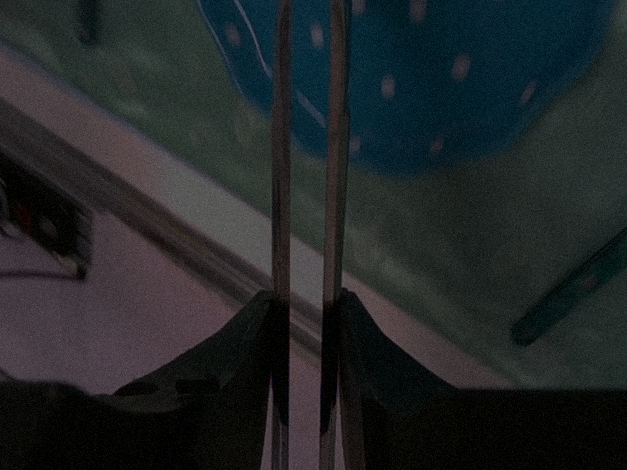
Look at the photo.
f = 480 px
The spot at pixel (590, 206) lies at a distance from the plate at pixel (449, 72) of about 9.1 centimeters.
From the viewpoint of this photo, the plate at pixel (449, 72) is 21.7 centimeters away.
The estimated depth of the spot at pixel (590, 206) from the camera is 21.6 centimeters.
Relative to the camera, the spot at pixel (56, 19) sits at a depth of 33.6 centimeters.
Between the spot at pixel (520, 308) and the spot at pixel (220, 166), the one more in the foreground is the spot at pixel (520, 308).
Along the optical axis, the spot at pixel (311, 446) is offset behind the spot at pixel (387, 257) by 13.8 centimeters.
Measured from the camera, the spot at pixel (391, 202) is 26.9 centimeters away.
